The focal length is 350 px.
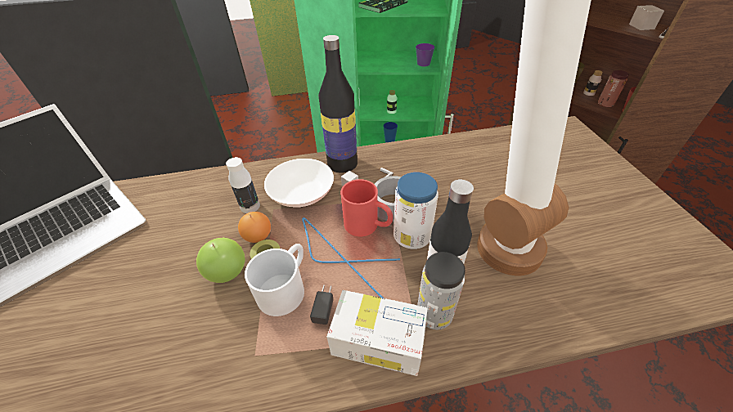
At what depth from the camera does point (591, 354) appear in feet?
1.831

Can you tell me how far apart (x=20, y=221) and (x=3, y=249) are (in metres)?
0.080

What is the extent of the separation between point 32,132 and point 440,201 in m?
0.887

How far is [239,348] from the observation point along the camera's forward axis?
0.562 meters

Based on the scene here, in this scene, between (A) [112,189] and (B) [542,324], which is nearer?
(B) [542,324]

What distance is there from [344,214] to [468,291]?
0.890 feet

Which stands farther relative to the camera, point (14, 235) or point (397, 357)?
point (14, 235)

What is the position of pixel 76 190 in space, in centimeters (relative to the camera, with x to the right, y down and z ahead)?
(-66.2, -3.5, 81.0)

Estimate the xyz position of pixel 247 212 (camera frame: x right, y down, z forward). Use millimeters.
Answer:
(-258, 13, 768)

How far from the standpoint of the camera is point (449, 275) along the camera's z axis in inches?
19.17

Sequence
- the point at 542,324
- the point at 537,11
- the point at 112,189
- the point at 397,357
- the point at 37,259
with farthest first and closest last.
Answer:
the point at 112,189 → the point at 37,259 → the point at 542,324 → the point at 397,357 → the point at 537,11

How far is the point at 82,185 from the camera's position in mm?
815

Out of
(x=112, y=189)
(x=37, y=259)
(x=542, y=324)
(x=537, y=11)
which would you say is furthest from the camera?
(x=112, y=189)

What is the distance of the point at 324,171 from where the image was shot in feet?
2.709

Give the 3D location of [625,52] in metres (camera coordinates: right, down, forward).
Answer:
(1.086, -0.643, 1.486)

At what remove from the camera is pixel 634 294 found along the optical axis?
2.006 feet

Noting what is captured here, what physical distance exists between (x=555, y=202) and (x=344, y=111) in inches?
17.19

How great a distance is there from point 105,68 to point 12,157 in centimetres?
90.2

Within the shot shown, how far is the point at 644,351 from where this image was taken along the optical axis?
4.698 ft

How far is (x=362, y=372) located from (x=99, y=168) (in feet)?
2.518

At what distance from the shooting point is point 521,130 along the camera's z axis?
503mm

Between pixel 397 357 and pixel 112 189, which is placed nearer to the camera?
pixel 397 357

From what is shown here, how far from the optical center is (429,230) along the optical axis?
66.0 centimetres
